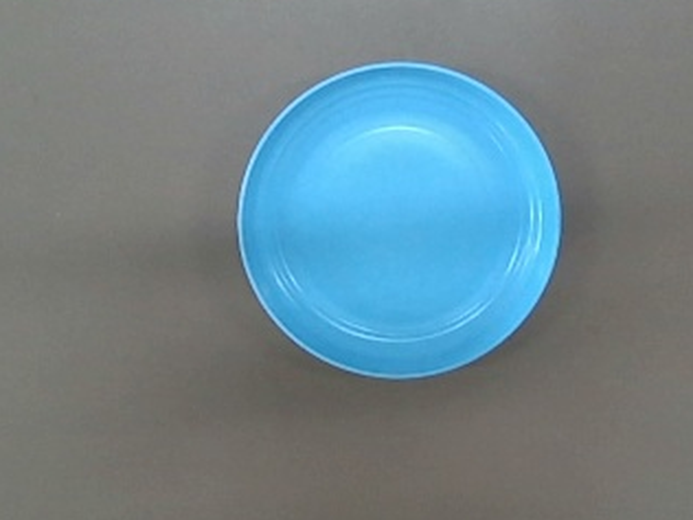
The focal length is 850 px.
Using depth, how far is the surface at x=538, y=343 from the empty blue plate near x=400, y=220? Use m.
0.124 meters.
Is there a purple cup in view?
Nope.
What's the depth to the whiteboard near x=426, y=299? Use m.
Whiteboard not visible.
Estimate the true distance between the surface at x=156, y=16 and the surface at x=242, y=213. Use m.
0.130 meters.
